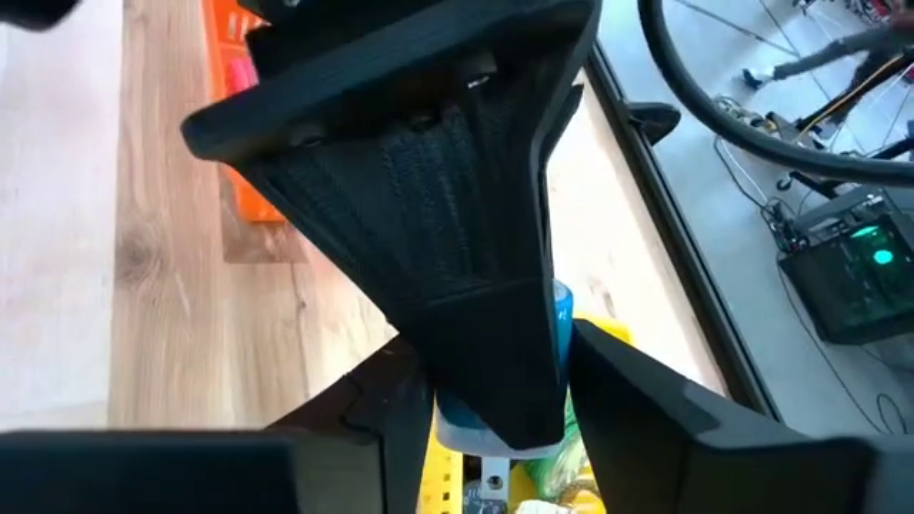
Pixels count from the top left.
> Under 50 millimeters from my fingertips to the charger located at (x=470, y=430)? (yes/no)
Yes.
